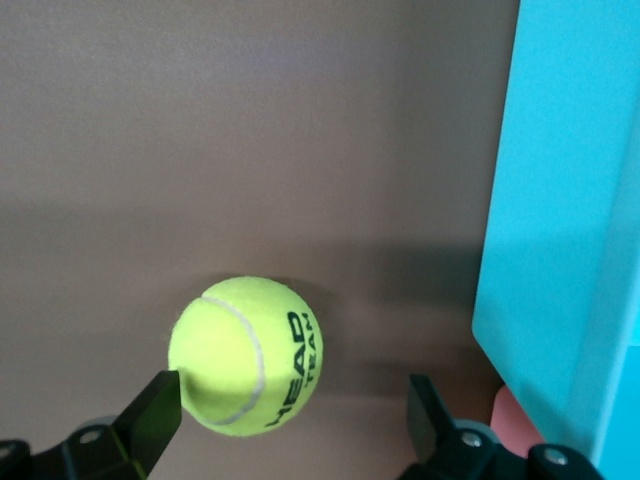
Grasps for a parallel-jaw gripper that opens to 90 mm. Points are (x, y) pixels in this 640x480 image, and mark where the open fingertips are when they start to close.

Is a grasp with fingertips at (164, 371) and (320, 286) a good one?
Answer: Yes

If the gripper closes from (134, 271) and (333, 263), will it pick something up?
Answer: No

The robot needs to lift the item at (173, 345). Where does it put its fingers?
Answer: [[154, 319], [342, 369]]

